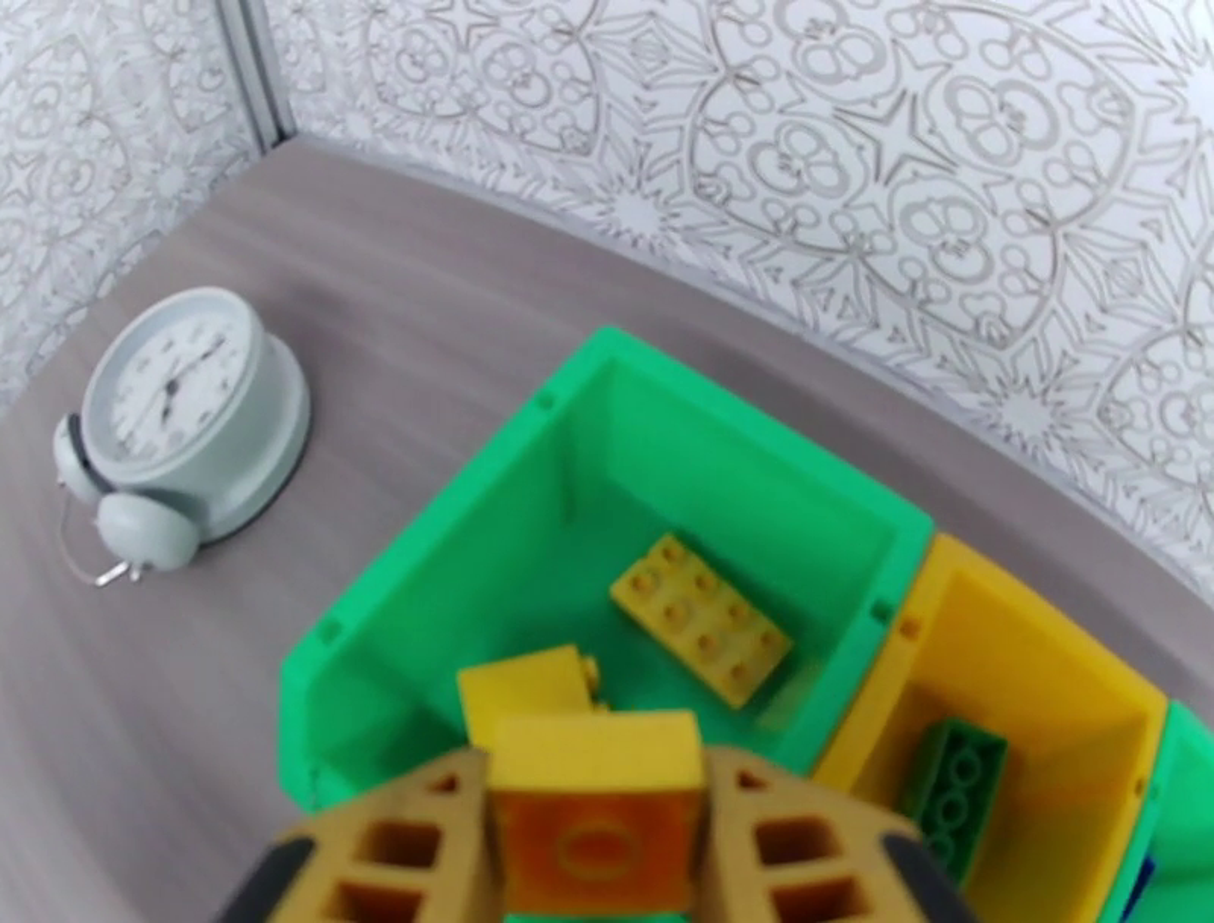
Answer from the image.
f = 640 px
If you had to point to where the yellow bin at (x=979, y=652) is, would you point left or right of centre?
right
Pushed sideways the short way to the frame's border, which border does the yellow bin at (x=979, y=652) hit, right or left?
right
